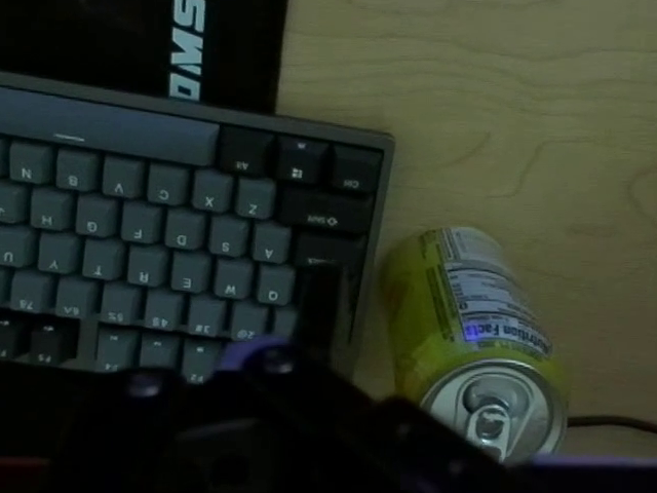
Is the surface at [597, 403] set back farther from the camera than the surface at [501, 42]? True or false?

true

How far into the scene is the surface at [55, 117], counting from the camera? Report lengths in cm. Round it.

34

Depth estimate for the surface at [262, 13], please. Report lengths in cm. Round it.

34

